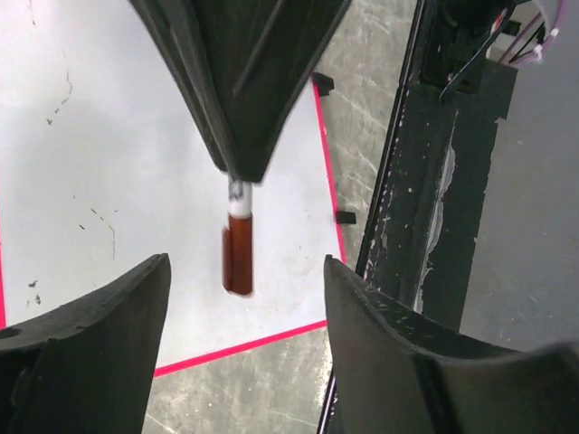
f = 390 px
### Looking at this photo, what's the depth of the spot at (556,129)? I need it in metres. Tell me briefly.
The depth at the spot at (556,129) is 0.483 meters.

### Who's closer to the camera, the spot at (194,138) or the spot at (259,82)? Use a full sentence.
Between the spot at (259,82) and the spot at (194,138), the nearer to the camera turns out to be the spot at (259,82).

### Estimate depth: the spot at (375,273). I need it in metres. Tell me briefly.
The depth of the spot at (375,273) is 0.439 meters.

